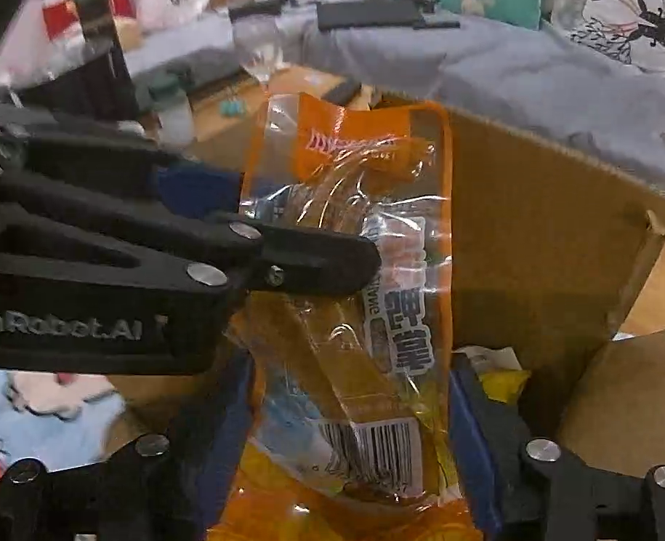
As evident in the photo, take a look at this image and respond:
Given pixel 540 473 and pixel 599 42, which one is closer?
pixel 540 473

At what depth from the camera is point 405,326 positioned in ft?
0.41

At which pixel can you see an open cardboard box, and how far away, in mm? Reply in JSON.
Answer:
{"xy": [533, 233], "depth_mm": 162}

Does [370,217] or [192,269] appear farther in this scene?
[370,217]

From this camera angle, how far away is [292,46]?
1.30 metres

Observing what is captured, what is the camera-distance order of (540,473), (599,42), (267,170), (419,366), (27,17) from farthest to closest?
(27,17)
(599,42)
(267,170)
(419,366)
(540,473)

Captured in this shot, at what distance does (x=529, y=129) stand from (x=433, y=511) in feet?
2.83

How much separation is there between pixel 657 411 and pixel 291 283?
0.393 feet

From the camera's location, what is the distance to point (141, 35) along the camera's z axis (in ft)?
4.62

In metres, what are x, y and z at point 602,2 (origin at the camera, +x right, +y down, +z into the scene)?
(0.796, -0.783, 0.968)

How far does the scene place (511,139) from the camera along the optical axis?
0.15 meters

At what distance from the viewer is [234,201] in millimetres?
154

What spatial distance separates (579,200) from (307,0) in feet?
5.64

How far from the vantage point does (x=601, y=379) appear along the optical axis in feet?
0.48

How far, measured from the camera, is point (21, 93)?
1.435 ft

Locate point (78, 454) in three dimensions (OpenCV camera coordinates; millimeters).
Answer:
(-176, 128, 255)

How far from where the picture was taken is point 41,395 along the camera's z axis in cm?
28.8

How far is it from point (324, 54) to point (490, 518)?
1383 millimetres
